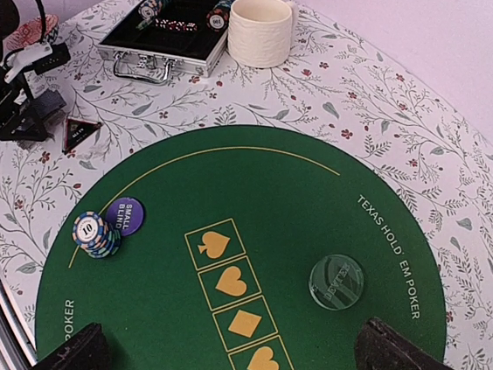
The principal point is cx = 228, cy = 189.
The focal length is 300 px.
**Question:** Estimate the position of the purple small-blind disc with respect to the gripper's fingertips: three numbers x, y, z in cm, camera axes x right, y down, z forward.
**Answer:** (-11.9, -2.5, 23.3)

**Question:** Give me the position of the cream mug, taking the gripper's closed fingertip point as the reference, in cm along the camera axes (x right, y down, z forward).
**Answer:** (5.5, -26.7, 28.9)

